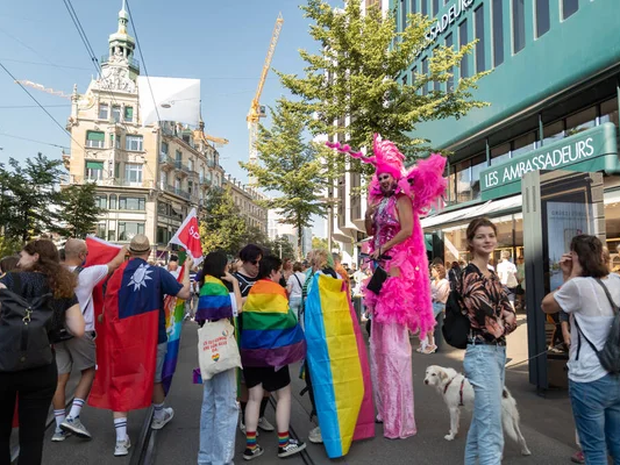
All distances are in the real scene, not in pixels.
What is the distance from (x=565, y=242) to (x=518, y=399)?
1.95m

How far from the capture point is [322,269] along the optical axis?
436 centimetres

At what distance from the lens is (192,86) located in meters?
43.9

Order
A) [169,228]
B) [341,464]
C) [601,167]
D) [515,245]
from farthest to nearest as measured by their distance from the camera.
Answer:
[169,228] → [515,245] → [601,167] → [341,464]

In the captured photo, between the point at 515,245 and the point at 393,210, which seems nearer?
the point at 393,210

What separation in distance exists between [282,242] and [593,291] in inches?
2391

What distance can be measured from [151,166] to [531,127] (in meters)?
45.3

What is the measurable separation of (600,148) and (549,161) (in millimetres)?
1677

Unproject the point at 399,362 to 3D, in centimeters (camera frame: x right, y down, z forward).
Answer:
(82, 118, 423)

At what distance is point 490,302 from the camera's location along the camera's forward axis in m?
2.98

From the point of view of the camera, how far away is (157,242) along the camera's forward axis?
2066 inches

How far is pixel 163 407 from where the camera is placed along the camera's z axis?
15.6 feet

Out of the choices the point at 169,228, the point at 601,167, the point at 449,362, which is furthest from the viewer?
the point at 169,228

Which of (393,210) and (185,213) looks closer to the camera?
(393,210)

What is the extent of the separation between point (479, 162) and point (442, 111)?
666 centimetres

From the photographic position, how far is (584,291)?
2.86m

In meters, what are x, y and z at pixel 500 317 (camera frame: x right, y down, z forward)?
(1.22, 0.55, 2.97)

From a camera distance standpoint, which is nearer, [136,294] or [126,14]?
[136,294]

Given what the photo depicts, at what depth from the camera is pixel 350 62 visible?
38.2 feet

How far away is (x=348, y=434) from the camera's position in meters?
3.78

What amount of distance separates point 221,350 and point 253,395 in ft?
2.03

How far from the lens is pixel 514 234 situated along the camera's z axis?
15.4m

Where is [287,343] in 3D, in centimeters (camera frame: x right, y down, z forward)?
(-18, 90, 374)
